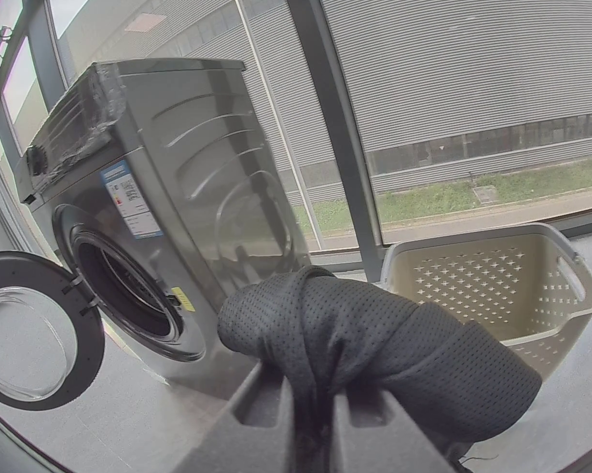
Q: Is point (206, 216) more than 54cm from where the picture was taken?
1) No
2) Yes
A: 1)
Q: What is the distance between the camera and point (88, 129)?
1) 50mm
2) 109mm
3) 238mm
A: 3)
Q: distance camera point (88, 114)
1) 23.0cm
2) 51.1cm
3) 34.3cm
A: 1)
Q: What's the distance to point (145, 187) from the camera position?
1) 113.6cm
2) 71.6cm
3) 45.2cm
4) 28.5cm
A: 4)
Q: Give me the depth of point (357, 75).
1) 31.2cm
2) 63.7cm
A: 2)
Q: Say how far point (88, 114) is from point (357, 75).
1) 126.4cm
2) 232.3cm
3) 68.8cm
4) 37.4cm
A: 3)
